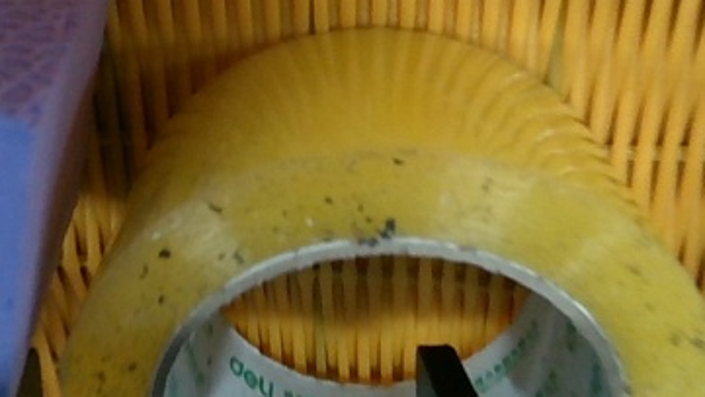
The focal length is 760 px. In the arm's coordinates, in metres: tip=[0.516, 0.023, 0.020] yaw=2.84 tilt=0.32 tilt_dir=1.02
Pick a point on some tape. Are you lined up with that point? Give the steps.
Tape: at (395, 190)
Going straight down, the gripper lands at: (235, 341)
Offset right in the picture ≈ 0.030 m
Offset up in the picture ≈ 0.066 m
Picture right, in the arm's axes = (cos(yaw), sin(yaw)) = (cos(2.84), sin(2.84)) = (-0.955, 0.297)
Picture up, in the arm's axes = (-sin(yaw), cos(yaw)) = (-0.297, -0.955)
Move = offset right * picture right + offset up * picture up = 0.030 * (-0.955, 0.297) + 0.066 * (-0.297, -0.955) = (-0.048, -0.054) m
Target = tip + move = (0.516, 0.023) + (-0.048, -0.054) = (0.468, -0.031) m
Length of the move = sqrt((-0.048)^2 + (-0.054)^2) = 0.072 m
Lined up (within 0.02 m)? 0.072 >= 0.02, so no
